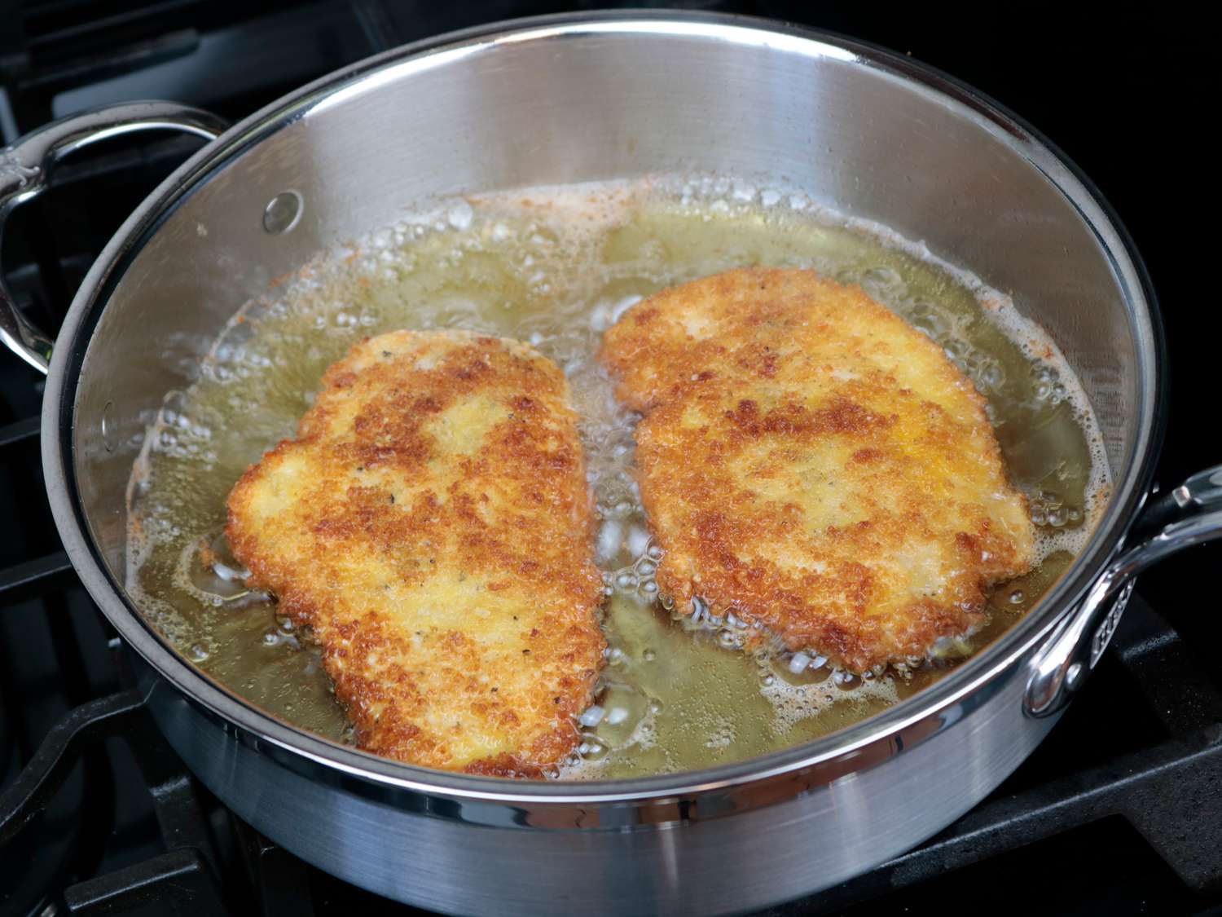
Side to side, the width of the breaded chicken cutlet near x=439, y=548 is about 125 mm.
In this image, the depth of the breaded chicken cutlet near x=439, y=548 is roughly 523 mm.
